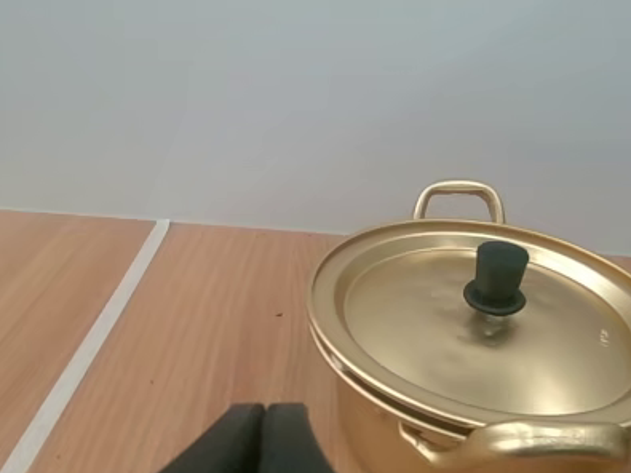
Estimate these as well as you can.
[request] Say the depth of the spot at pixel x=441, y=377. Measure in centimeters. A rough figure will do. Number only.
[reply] 24
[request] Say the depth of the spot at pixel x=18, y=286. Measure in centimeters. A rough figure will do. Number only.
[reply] 41
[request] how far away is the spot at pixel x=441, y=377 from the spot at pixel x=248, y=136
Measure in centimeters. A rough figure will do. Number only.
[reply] 28
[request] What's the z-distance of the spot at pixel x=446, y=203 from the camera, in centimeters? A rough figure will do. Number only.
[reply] 48
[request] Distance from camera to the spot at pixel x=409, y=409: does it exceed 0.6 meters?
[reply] no
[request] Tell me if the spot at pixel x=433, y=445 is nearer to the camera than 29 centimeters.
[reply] yes
